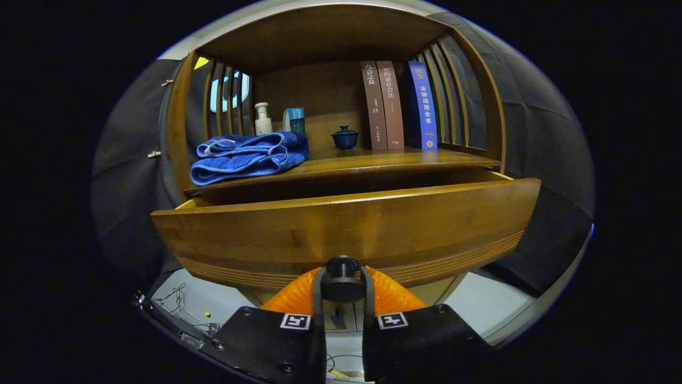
- Say the depth of the spot at 409,98.
- Roughly 34.0 cm
- please estimate depth for the spot at 394,154
- Roughly 28.7 cm
- Give me the depth of the spot at 256,148.
- Roughly 21.4 cm
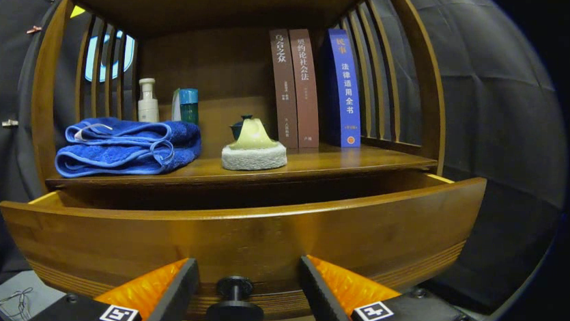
- Say the depth of the spot at 257,87.
- Roughly 52.5 cm
- please estimate depth for the spot at 59,199
- Roughly 17.2 cm
- Give me the depth of the spot at 342,227.
- Roughly 14.6 cm
